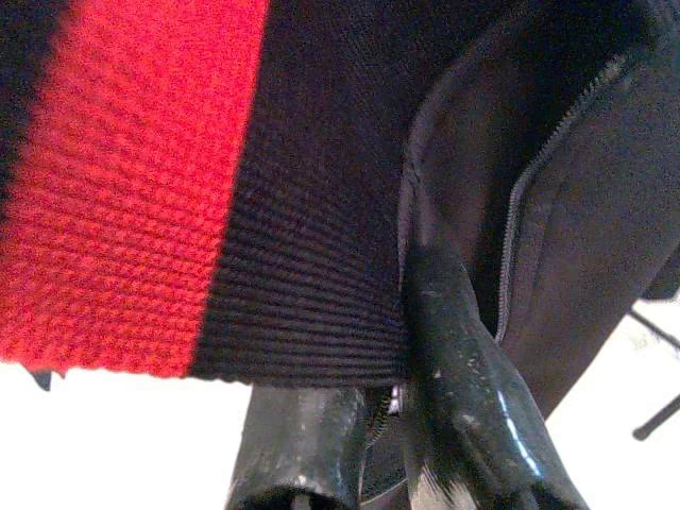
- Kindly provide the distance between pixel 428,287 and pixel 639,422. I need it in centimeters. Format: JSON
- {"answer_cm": 99.5}
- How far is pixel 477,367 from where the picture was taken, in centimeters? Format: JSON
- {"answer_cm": 5.9}
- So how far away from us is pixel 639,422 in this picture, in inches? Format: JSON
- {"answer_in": 32.5}
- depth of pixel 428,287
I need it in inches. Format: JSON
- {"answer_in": 2.8}
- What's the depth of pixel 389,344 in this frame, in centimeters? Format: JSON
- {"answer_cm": 6.4}
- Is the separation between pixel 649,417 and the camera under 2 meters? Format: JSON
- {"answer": true}
